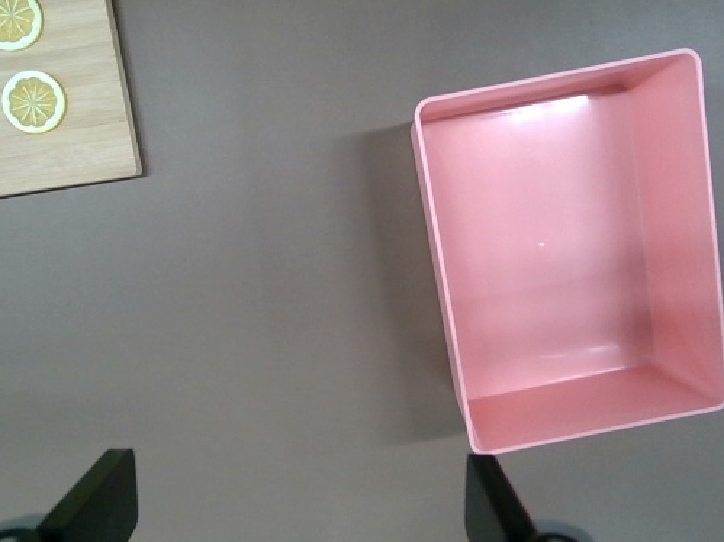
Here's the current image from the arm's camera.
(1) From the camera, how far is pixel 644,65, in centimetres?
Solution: 49.0 cm or so.
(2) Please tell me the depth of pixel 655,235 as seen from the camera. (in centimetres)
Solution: Approximately 57.5 cm.
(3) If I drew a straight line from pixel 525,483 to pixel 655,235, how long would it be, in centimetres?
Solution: Approximately 30.0 cm.
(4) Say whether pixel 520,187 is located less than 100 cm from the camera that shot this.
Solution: Yes.
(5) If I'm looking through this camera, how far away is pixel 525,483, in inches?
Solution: It's 24.8 in away.
